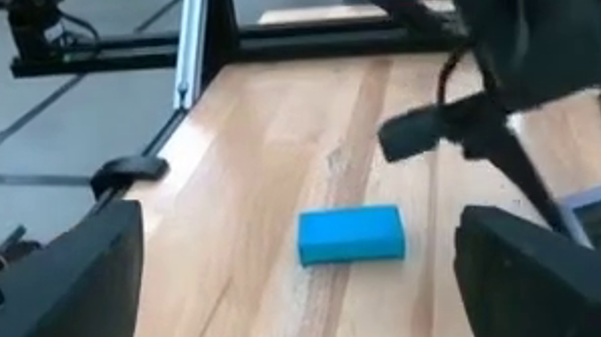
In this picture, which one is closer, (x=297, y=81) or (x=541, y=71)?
(x=541, y=71)

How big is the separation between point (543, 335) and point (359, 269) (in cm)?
30.6

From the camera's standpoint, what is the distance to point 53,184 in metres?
2.238

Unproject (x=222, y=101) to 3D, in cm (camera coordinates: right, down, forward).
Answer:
(-7.6, -6.5, 62.5)

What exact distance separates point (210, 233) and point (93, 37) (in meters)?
0.440

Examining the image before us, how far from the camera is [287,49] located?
69.2 centimetres

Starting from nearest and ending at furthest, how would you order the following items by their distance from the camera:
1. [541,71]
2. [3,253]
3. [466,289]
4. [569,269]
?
[569,269] < [466,289] < [541,71] < [3,253]

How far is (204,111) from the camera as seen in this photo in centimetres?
60.7

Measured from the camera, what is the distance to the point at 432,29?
65.0cm

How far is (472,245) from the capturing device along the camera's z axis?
10.2cm

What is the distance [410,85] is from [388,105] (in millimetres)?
44

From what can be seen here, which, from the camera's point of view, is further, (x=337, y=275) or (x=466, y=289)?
(x=337, y=275)

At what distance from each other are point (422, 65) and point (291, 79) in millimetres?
127

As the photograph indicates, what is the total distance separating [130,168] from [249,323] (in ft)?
0.670

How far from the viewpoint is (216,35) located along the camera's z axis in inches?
27.10

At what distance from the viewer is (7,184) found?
227.6 centimetres

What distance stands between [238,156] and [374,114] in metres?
0.121

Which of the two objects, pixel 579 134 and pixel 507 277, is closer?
pixel 507 277

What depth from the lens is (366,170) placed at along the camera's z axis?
483mm

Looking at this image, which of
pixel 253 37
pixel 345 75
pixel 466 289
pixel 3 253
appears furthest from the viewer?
pixel 253 37

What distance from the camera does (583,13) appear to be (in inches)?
10.93

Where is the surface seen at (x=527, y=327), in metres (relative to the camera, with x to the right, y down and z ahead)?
(0.029, 0.020, 0.089)

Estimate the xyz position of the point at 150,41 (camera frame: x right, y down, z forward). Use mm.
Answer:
(-179, -151, 750)
